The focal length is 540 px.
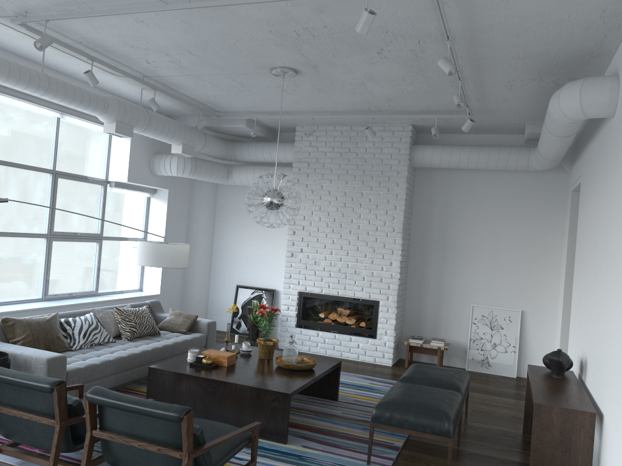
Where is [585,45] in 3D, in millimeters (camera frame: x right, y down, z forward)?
(2074, -1414, 4064)

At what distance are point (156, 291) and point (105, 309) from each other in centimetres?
242

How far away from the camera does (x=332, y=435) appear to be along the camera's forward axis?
441 centimetres

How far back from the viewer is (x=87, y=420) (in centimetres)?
295

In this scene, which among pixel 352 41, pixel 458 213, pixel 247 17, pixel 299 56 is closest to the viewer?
pixel 247 17

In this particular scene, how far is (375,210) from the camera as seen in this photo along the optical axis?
727 centimetres

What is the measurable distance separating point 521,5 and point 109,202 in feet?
88.6

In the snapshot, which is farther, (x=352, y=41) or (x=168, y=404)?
(x=352, y=41)

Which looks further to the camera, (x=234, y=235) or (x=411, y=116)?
(x=234, y=235)

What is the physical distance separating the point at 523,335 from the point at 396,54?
438cm

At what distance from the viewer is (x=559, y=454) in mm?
3585

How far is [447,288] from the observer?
7.49 m

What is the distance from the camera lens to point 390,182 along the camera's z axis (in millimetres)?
7218

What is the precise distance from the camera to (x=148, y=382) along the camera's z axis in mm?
4579

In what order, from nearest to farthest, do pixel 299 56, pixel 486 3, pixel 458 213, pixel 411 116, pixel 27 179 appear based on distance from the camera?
pixel 486 3 → pixel 299 56 → pixel 411 116 → pixel 458 213 → pixel 27 179

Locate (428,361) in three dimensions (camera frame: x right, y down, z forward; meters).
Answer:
(1.64, 1.80, 7.53)

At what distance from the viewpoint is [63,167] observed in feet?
82.2

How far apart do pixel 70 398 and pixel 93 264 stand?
25569mm

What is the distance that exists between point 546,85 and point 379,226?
9.38 feet

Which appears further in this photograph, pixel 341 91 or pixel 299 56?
pixel 341 91

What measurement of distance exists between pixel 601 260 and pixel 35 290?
23.6 m

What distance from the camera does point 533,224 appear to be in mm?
7137

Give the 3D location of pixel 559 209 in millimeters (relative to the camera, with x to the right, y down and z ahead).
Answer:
(3242, -306, 7037)
